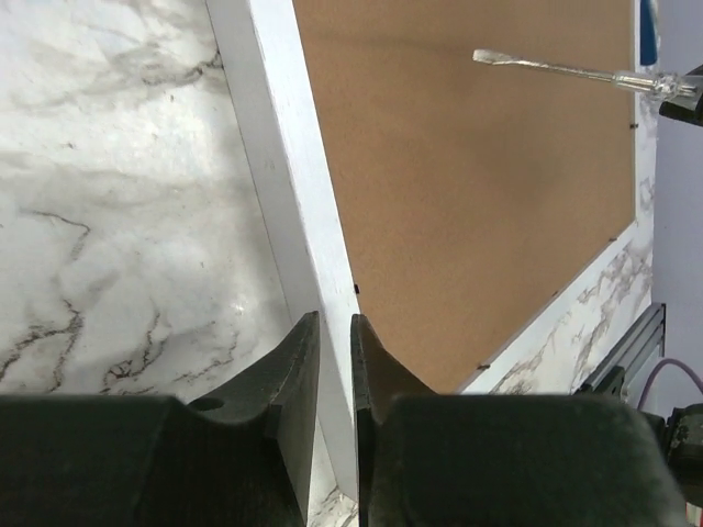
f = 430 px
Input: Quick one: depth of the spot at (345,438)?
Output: about 19.4 cm
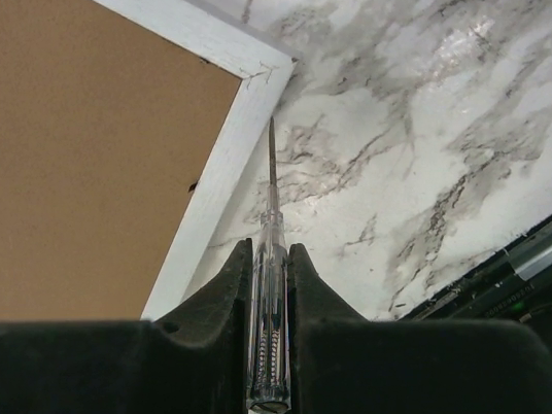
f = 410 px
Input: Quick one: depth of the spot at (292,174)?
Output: about 22.0 cm
